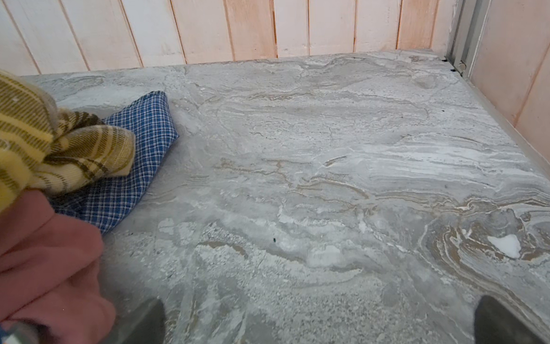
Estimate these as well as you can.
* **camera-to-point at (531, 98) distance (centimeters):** 33.0
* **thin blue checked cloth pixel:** (149, 147)
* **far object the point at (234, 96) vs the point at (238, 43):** point at (238, 43)
